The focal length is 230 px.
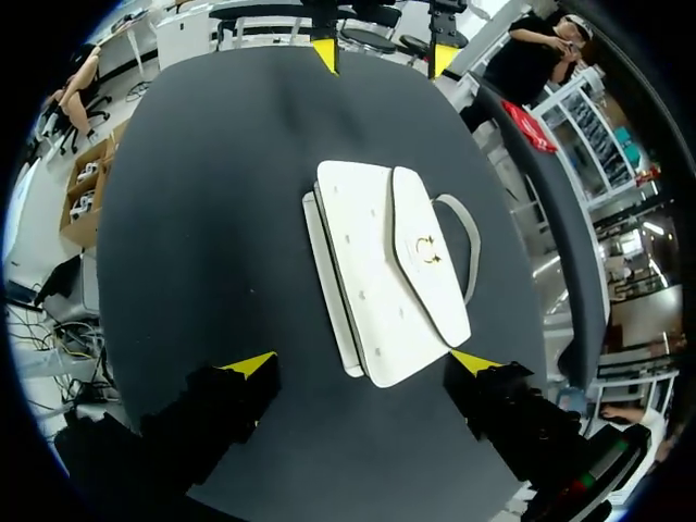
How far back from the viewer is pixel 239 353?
17.8 cm

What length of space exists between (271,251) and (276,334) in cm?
7.9

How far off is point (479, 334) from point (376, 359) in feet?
0.656

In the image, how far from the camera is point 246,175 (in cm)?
21.9

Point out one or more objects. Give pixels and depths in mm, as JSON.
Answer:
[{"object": "gold clasp", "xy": [424, 250], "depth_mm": 207}]

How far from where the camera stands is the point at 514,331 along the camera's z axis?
0.327 m

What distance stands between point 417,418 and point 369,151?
35.0 cm

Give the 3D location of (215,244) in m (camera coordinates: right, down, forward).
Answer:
(-0.141, -0.025, 0.191)

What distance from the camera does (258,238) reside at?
210 millimetres

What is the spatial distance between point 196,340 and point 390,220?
8.34 inches

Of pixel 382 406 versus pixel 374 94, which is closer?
pixel 382 406

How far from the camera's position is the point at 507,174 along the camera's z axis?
6.091ft

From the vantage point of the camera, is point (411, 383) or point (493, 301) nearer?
point (411, 383)

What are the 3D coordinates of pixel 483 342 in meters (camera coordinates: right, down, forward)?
(0.178, 0.105, 0.289)

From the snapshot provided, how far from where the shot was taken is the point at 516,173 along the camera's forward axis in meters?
1.975

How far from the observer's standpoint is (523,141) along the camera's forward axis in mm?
680

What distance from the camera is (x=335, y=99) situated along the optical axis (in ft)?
0.986

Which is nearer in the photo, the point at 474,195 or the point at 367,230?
the point at 367,230
